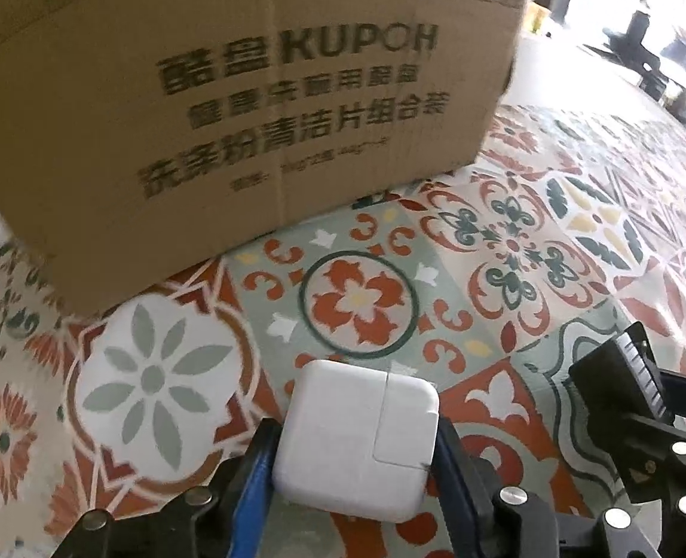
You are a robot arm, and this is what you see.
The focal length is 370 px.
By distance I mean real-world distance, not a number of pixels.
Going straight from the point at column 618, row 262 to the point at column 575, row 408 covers 0.114 m.
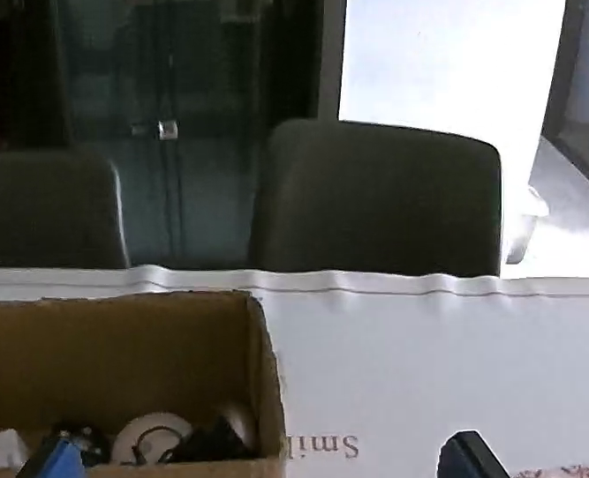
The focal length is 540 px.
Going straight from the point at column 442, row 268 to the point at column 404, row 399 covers 0.359 m.
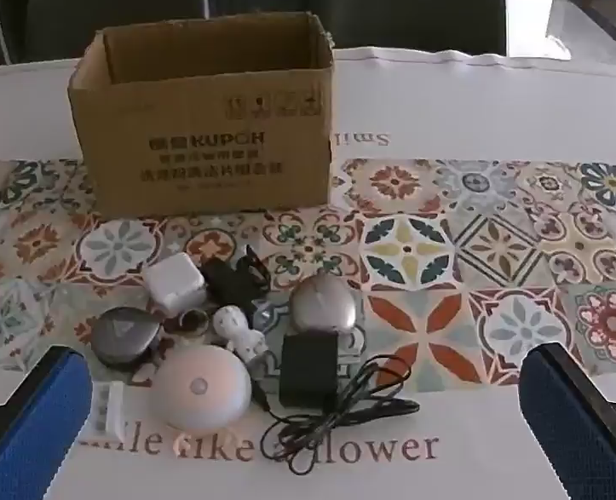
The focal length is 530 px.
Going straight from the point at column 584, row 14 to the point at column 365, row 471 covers 3.776 m.
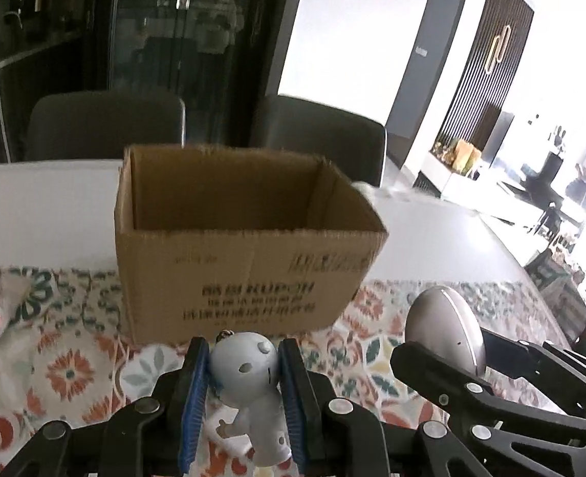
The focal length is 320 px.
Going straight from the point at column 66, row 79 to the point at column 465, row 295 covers 2.914 m.
